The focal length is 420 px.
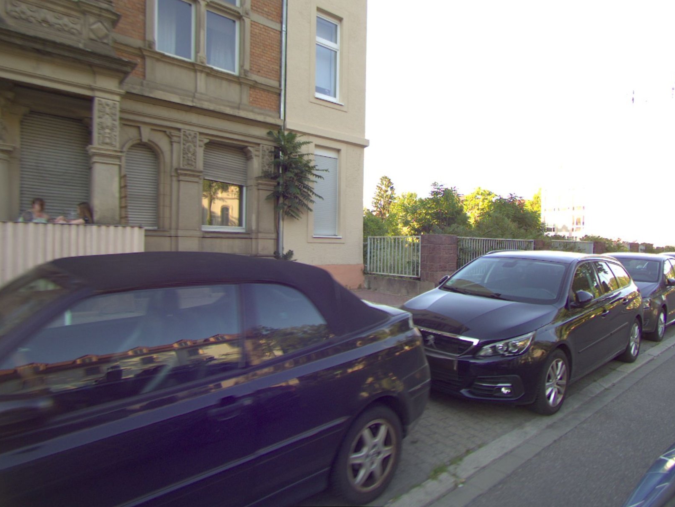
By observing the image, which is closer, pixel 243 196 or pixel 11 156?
pixel 11 156

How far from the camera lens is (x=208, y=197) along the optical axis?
10.6 metres

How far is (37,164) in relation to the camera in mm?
8041

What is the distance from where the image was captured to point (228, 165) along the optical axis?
10.5 meters

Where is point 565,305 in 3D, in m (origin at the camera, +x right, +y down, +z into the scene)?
(2.27, 0.50, 4.17)

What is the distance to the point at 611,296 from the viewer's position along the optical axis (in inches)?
198

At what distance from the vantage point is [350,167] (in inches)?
485

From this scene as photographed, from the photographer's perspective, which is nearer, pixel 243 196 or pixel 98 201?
pixel 98 201

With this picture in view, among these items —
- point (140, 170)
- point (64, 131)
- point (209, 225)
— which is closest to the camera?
point (64, 131)

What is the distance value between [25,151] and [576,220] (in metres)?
83.6

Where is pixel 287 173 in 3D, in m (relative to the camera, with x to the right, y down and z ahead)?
(-1.22, -1.89, 10.19)

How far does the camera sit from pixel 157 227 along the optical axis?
9312 mm

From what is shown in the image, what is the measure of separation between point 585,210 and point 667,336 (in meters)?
76.7

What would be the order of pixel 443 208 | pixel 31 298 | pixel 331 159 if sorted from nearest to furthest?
pixel 31 298
pixel 331 159
pixel 443 208

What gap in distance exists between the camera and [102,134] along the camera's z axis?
7.38 metres

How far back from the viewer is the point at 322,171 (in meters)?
11.8

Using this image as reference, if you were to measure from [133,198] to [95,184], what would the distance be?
182 cm

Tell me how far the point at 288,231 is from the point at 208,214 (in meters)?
2.08

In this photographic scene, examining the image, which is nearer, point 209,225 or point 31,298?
point 31,298

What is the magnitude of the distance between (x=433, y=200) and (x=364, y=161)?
2250 cm

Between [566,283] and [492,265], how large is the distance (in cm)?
142

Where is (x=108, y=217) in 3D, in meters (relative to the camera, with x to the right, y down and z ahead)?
(-4.07, -0.62, 7.44)

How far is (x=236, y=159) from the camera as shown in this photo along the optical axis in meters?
10.6
